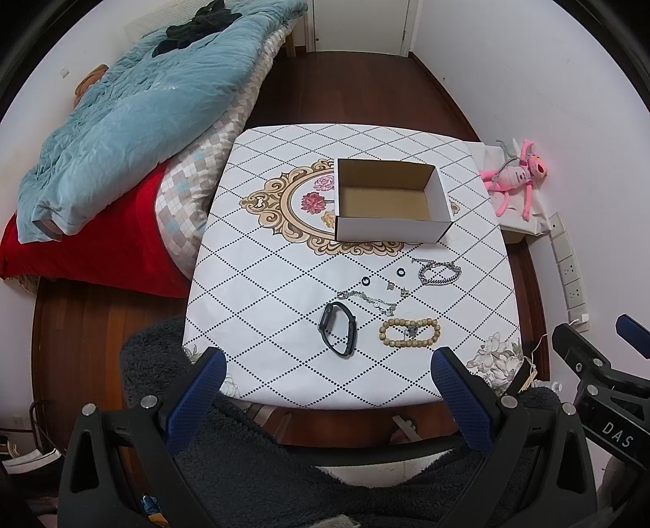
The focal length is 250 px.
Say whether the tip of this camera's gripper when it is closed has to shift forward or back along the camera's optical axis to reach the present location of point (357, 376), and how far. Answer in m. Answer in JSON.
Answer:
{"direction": "forward", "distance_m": 0.198}

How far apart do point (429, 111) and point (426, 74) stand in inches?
24.90

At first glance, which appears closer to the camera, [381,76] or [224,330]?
[224,330]

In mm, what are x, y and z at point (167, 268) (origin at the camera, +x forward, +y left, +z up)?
(471, 354, 18)

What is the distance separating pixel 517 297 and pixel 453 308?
733 millimetres

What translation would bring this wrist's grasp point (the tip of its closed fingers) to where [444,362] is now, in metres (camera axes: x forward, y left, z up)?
(-0.034, -0.051, -0.003)

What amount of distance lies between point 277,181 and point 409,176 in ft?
0.799

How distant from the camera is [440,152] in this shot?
477 mm

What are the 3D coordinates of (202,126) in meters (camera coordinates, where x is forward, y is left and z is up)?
(0.443, 0.287, 0.343)

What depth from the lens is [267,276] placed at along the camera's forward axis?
378mm

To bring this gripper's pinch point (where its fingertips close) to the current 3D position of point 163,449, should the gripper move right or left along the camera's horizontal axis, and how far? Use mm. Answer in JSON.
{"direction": "left", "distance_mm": 45}

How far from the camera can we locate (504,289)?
14.46 inches

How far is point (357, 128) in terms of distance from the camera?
0.498 m

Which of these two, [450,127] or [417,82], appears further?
[417,82]

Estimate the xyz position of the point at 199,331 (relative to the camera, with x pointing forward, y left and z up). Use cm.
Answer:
(34.7, 20.0, -8.5)

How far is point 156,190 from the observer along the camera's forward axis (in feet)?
1.268

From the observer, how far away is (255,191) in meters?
0.434

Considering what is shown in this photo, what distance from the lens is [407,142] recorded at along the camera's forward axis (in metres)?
0.484

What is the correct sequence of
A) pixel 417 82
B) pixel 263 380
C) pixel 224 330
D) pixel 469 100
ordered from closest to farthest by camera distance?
pixel 263 380, pixel 224 330, pixel 469 100, pixel 417 82

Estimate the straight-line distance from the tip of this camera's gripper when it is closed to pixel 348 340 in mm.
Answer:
220

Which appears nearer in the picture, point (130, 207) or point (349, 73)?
point (130, 207)

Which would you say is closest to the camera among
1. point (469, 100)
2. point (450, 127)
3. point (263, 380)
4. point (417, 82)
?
point (263, 380)

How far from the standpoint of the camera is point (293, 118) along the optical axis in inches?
45.72

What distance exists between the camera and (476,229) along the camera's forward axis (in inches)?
16.09

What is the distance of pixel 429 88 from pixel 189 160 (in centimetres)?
180.9

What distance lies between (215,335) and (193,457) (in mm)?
189

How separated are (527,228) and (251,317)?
3.116ft
